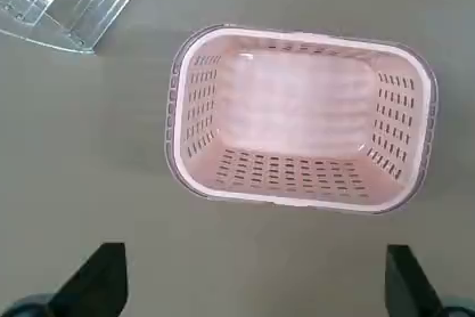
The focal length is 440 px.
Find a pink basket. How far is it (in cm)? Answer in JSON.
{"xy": [292, 119], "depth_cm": 66.7}
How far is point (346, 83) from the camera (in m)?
0.660
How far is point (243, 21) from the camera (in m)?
0.653
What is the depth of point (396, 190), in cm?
51.5
